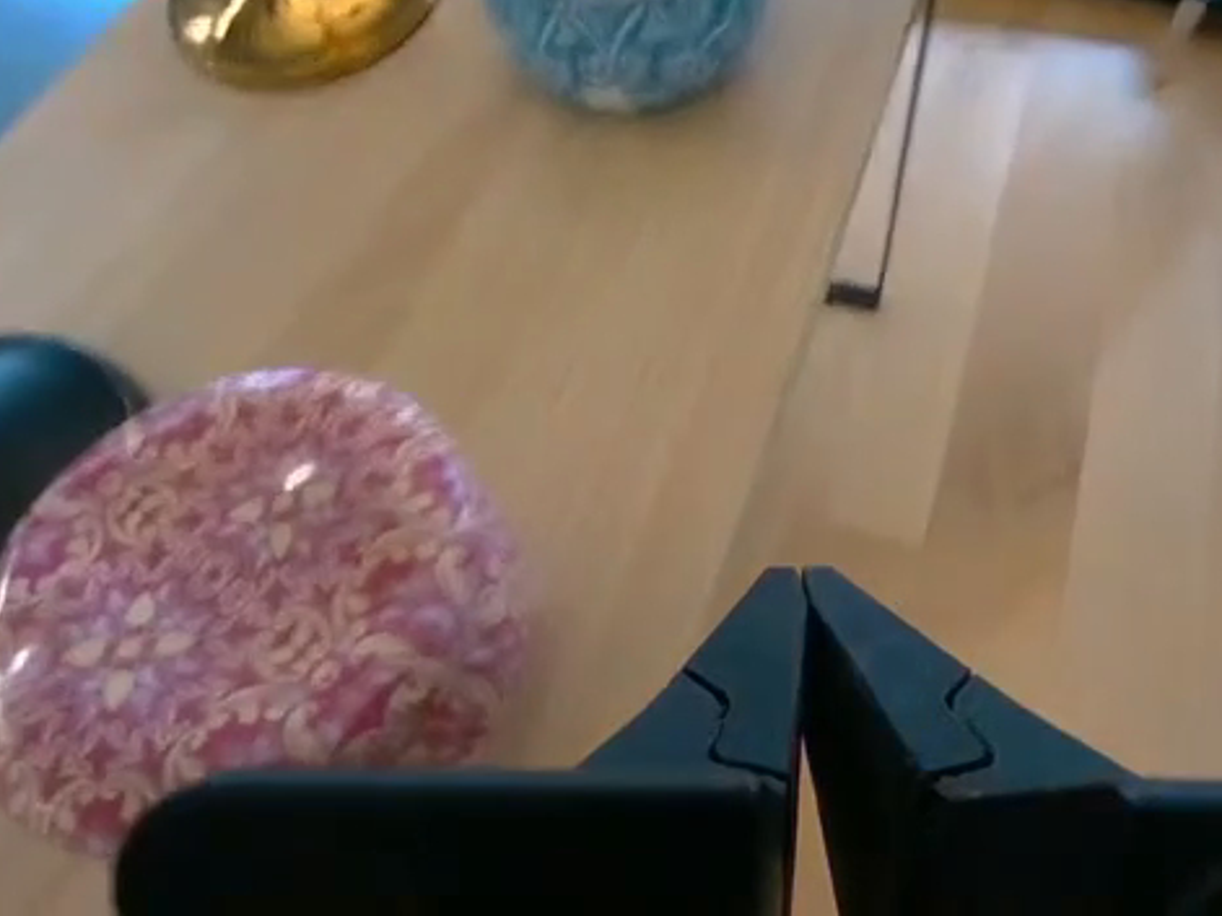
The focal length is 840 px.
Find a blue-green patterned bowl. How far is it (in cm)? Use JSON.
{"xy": [631, 45], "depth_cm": 16.1}
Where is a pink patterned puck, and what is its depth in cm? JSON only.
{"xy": [250, 608], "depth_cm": 9.3}
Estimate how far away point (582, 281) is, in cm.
16.3
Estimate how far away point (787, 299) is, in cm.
15.8
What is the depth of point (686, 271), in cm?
16.3
